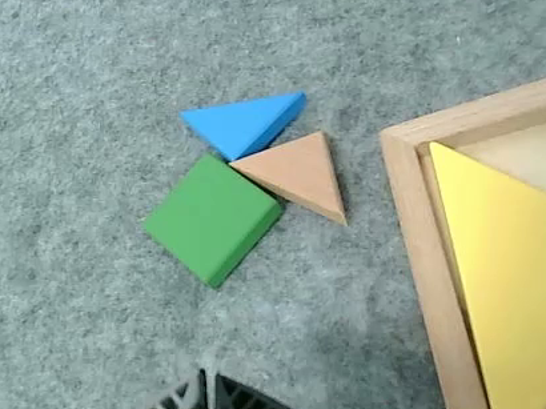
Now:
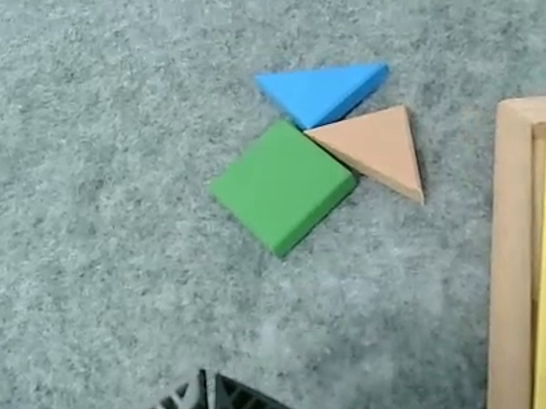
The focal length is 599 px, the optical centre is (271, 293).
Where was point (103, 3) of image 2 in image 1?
[32, 50]
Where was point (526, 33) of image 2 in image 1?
[433, 54]
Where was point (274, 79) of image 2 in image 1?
[199, 114]
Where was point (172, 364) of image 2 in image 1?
[117, 402]
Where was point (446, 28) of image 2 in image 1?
[359, 54]
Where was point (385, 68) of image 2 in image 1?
[303, 96]
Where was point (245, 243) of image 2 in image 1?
[181, 276]
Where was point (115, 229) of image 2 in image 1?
[54, 273]
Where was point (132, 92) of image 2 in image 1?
[64, 136]
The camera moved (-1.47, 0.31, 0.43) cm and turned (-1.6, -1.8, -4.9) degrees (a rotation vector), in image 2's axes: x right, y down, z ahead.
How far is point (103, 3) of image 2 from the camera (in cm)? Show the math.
In image 1: (32, 50)
Lens distortion: small
Without the rotation = (32, 50) rotated by (1.6, 1.8, 4.9) degrees = (73, 14)
Shift in x = 73 - 103 = -30 px
Pixels from centre = 73 - 271 = -198 px
Depth = (focal length * move right - pixels from centre * move ahead) / shift = (599 * (-1.47) - (-198) * 0.43) / (-30) = (-880.53 - (-85.14)) / (-30) = -795.39 / (-30) = 26.5 cm
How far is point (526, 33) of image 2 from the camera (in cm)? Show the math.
In image 1: (433, 54)
Lens distortion: small
Without the rotation = (433, 54) rotated by (1.6, 1.8, 4.9) degrees = (476, 48)
Shift in x = 476 - 526 = -50 px
Pixels from centre = 476 - 271 = 205 px
Depth = (focal length * move right - pixels from centre * move ahead) / shift = (599 * (-1.47) - 205 * 0.43) / (-50) = (-880.53 - 88.15) / (-50) = -968.68 / (-50) = 19.4 cm
